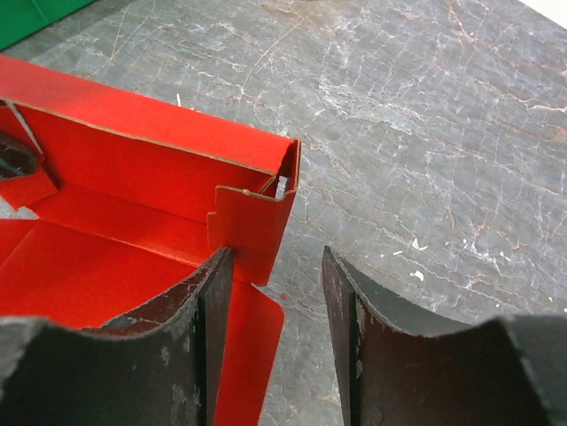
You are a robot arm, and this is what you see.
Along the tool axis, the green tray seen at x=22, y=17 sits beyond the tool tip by 0.245 m.
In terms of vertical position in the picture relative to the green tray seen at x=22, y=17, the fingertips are further down.
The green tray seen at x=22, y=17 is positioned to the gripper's left.
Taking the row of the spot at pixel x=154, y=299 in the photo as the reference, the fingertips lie above it.
